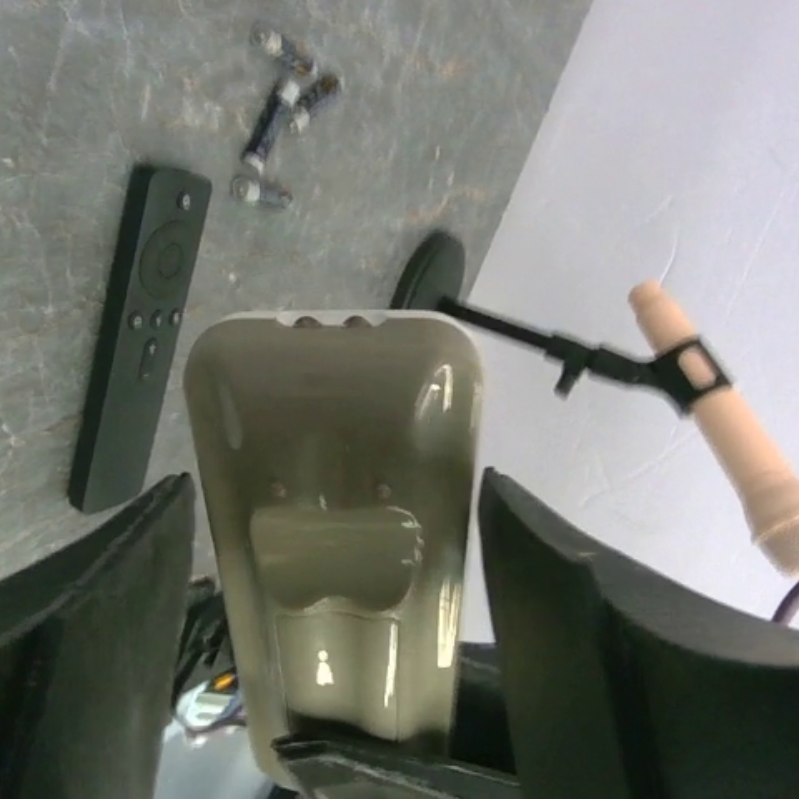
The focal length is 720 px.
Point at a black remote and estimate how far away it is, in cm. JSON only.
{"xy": [170, 192], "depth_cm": 27.7}
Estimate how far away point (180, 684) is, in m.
0.477
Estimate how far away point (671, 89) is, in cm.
74.2
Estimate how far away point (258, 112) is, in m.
0.324
